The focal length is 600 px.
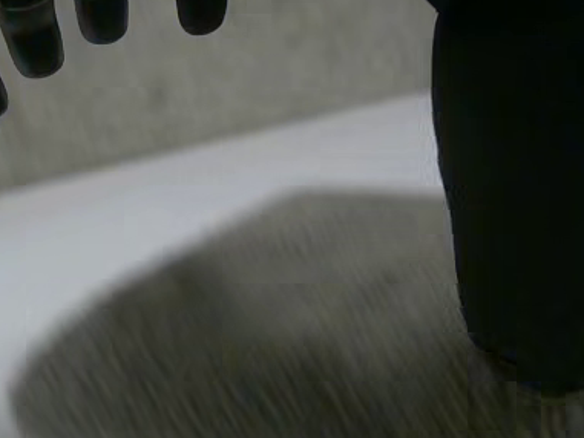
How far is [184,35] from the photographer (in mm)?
711

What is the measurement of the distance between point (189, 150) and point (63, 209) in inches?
7.57

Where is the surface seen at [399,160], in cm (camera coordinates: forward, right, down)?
(70.7, 12.0, -6.6)

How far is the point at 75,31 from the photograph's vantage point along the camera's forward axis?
2.088 feet

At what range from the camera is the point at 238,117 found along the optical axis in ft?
2.55

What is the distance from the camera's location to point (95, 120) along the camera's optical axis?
2.198 feet

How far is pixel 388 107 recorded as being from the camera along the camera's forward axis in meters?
0.89

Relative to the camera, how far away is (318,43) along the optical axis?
32.47 inches

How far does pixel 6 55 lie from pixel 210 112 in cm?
24.6

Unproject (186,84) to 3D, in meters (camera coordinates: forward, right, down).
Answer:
(0.725, -0.128, -0.160)

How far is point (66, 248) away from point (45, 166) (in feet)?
0.58

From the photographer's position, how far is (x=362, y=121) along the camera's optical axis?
2.731 feet

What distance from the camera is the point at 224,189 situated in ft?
2.07

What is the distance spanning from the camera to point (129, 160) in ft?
2.29

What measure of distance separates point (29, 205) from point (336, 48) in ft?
1.52

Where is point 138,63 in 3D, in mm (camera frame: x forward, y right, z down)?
(686, -176, -178)
